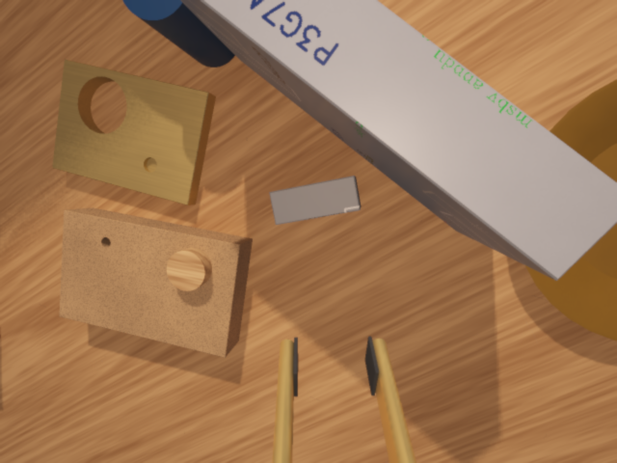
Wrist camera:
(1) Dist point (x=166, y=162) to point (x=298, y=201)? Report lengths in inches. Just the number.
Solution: 5.0
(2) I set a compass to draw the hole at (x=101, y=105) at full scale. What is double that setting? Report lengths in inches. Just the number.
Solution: 1.8
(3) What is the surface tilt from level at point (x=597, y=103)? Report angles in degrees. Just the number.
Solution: 22
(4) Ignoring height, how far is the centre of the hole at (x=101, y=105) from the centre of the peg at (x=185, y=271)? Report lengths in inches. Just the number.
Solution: 6.2
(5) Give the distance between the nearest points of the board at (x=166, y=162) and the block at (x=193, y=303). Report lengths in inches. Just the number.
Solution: 0.8
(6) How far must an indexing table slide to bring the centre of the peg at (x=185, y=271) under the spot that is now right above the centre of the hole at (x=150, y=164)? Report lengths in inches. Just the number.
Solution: 3.7
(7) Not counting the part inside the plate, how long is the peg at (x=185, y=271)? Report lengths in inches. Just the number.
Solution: 0.5
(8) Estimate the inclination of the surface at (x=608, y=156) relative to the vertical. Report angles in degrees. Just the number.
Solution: 90
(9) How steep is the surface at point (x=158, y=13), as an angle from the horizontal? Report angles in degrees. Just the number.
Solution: 0
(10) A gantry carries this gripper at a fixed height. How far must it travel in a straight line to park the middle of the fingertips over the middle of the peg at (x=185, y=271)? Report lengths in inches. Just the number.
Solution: 4.9
